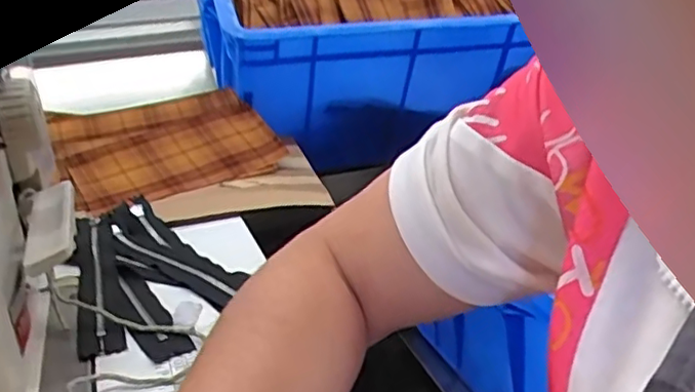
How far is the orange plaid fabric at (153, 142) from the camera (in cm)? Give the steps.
Endpoints: (57, 168), (265, 122)
True span ≈ 20.2 cm
Apparent span = √((265 − 57)² + (168 − 122)²) = 213 px
Focal length ≈ 660 px
Distance from the camera = focal length × true span / apparent span = 660 × 20.2 / 213 = 62.6 cm
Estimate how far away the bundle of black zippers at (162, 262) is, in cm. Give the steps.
Endpoints: (78, 277), (248, 277)
True span ≈ 11.9 cm
Apparent span = 248 − 78 = 170 px
Distance from the camera = focal length × true span / apparent span = 660 × 11.9 / 170 = 46.2 cm
